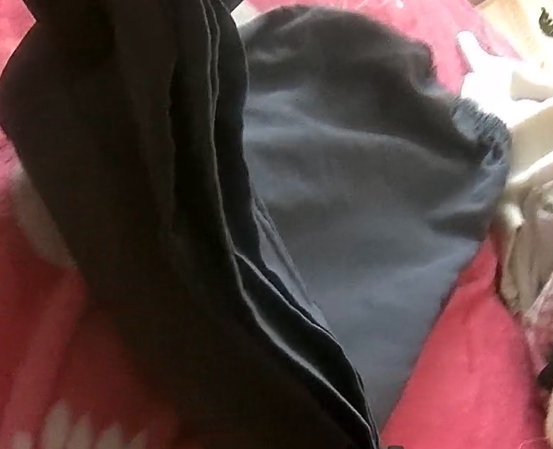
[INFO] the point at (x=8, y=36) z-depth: 25.6 cm
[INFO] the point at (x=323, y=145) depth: 31.8 cm
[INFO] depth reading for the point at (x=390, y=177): 36.1 cm
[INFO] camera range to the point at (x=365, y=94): 38.2 cm
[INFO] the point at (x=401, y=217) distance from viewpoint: 36.1 cm
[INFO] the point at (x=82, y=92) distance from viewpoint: 15.0 cm
